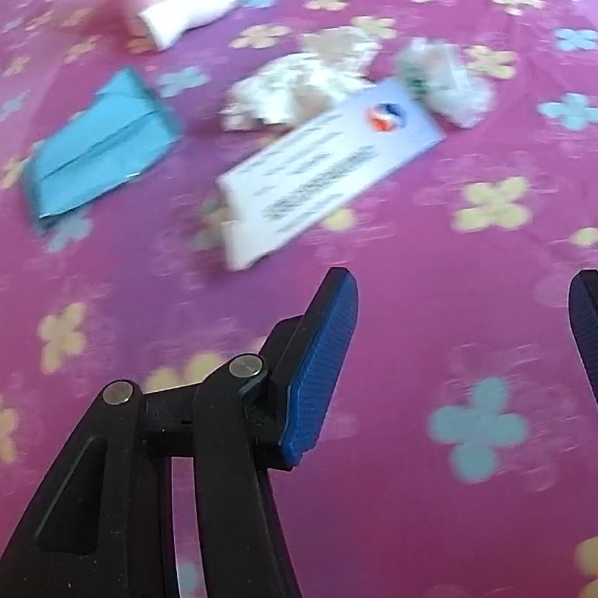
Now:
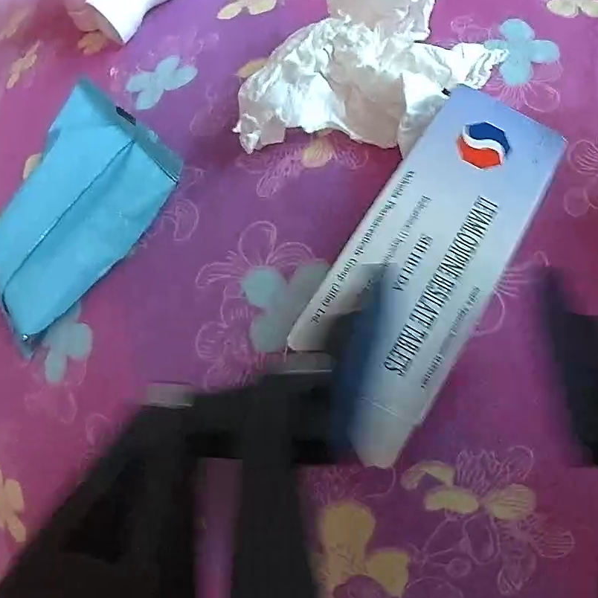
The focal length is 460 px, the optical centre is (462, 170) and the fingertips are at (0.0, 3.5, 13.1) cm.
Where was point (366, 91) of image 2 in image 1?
[309, 102]
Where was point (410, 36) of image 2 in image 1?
[351, 73]
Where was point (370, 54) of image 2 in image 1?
[319, 79]
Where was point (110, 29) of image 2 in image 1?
[154, 38]
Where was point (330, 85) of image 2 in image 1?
[290, 96]
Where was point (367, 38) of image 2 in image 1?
[321, 70]
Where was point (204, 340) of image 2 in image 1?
[164, 238]
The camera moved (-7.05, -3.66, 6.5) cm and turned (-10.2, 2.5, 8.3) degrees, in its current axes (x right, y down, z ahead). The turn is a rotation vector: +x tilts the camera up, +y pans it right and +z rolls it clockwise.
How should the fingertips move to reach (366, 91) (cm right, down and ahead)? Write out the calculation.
Same point in image 1: (309, 102)
Lens distortion: too large to triangulate
Depth ≈ 16.7 cm
Right of the camera = (x − centre x) × depth / focal length = (366 − 462) × 16.7 / 460 = -3.5 cm
Down from the camera = (y − centre y) × depth / focal length = (91 − 170) × 16.7 / 460 = -2.9 cm
From the fingertips = (right, down, depth) − fingertips = (-3.5, -2.9, 16.7) − (0.0, 3.5, 13.1) = (-3.5, -6.4, 3.6) cm
If I closed now, would that point be between the fingertips? no
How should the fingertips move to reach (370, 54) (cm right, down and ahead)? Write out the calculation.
Same point in image 1: (319, 79)
Lens distortion: too large to triangulate
Depth ≈ 16.9 cm
Right of the camera ≈ -3.5 cm
Down from the camera ≈ -4.4 cm
From the fingertips = (right, down, depth) − fingertips = (-3.5, -4.4, 16.9) − (0.0, 3.5, 13.1) = (-3.5, -7.9, 3.8) cm
If I closed now, would that point be between the fingertips? no
